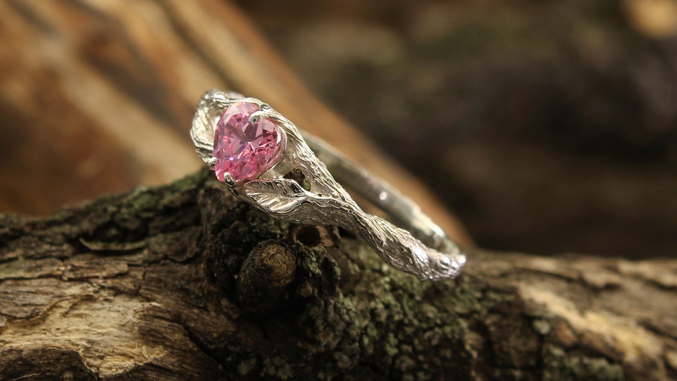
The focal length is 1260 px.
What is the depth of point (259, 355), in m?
0.085
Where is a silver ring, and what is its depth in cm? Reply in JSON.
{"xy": [314, 183], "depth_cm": 8.4}
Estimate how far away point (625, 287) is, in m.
0.102
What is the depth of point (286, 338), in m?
0.085
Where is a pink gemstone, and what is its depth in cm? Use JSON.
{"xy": [244, 143], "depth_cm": 8.4}
